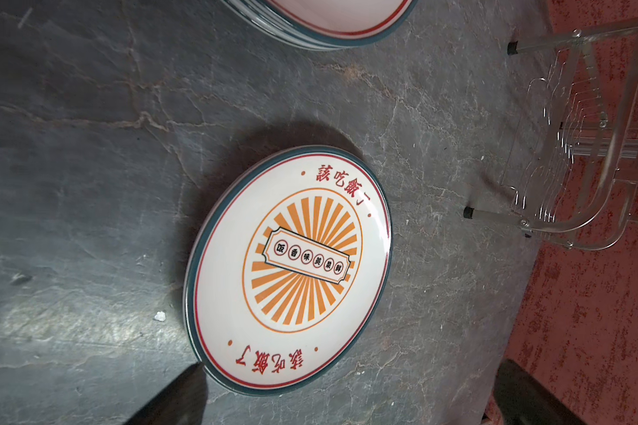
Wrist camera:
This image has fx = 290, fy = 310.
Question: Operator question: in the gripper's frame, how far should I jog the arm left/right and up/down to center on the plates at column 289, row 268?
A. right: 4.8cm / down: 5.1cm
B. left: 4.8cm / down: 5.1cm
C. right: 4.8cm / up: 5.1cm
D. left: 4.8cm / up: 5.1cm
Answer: B

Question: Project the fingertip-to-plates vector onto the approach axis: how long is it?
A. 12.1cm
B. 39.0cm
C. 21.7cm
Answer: A

